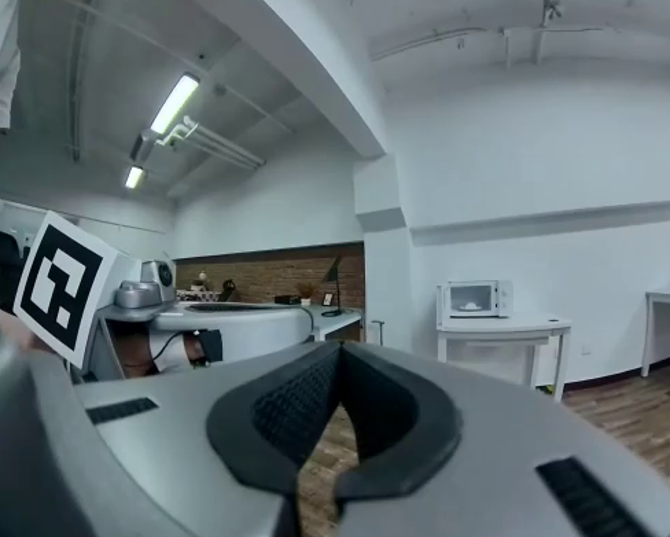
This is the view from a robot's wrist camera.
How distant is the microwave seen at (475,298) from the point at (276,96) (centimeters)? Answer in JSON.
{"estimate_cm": 303.0}

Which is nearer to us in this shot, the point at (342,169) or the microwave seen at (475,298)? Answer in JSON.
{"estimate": "microwave seen at (475,298)"}

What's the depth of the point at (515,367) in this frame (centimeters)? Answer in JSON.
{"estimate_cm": 131.8}

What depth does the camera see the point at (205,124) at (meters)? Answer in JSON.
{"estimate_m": 2.388}

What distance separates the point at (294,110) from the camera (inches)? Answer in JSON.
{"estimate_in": 84.7}

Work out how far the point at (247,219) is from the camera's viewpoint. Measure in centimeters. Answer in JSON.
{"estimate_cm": 293.5}

